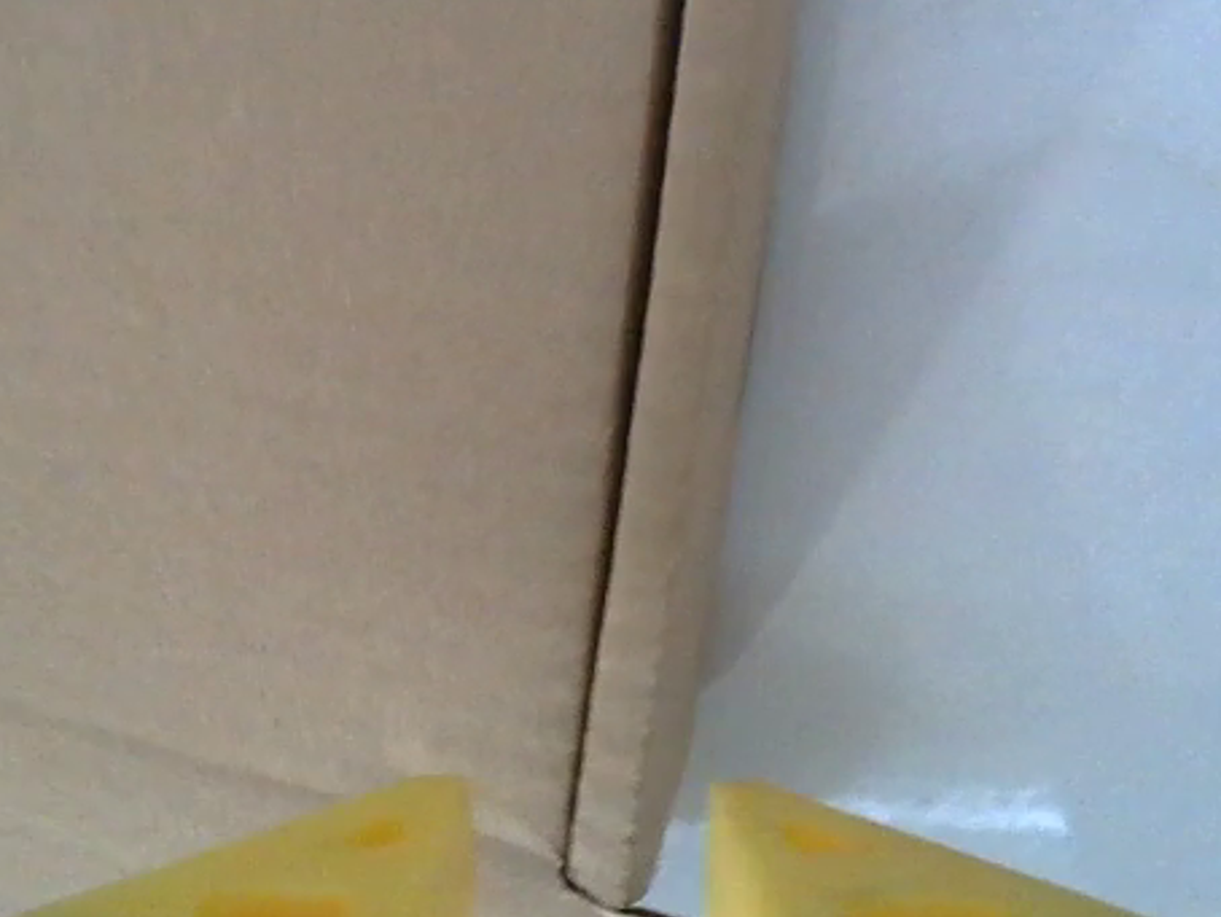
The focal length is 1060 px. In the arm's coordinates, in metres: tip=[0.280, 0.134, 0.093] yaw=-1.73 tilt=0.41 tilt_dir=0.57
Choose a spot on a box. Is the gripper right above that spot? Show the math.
Box: pixel (248, 194)
Where the gripper would land: (667, 690)
Gap right in the picture ≈ -0.056 m
Gap up in the picture ≈ 0.059 m
Picture right, in the arm's axes = (cos(yaw), sin(yaw)) = (cos(-1.73), sin(-1.73)) = (-0.159, -0.987)
Picture up, in the arm's axes = (-sin(yaw), cos(yaw)) = (0.987, -0.159)
Move = gap right × picture right + gap up × picture up = -0.056 × (-0.159, -0.987) + 0.059 × (0.987, -0.159) = (0.067, 0.046) m
Target = tip + move = (0.280, 0.134) + (0.067, 0.046) = (0.347, 0.180) m
Distance to move = √(0.067² + 0.046²) = 0.081 m
Lined up (within 0.02 m)? 0.081 ≥ 0.02, so no
